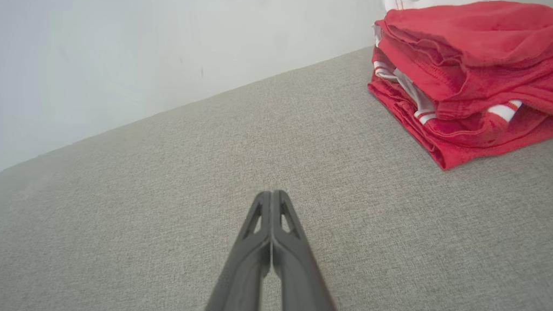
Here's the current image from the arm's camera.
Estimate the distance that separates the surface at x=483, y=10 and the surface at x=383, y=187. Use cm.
19.0 cm
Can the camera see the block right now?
no
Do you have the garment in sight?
yes
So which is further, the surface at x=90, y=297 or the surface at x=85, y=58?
the surface at x=85, y=58
